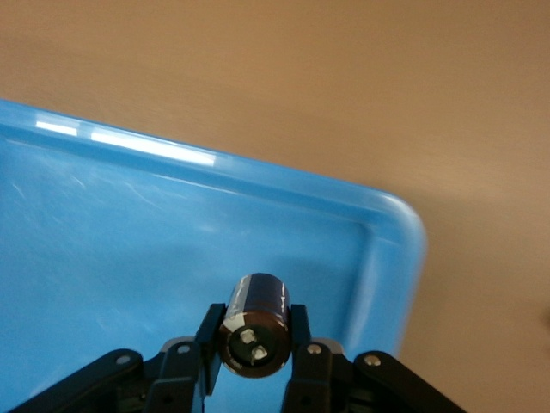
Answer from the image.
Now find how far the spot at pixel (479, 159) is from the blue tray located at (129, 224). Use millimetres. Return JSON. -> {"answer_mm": 258}
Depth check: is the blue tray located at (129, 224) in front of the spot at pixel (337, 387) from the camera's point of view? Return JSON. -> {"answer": false}
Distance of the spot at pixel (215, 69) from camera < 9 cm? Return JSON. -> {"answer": false}
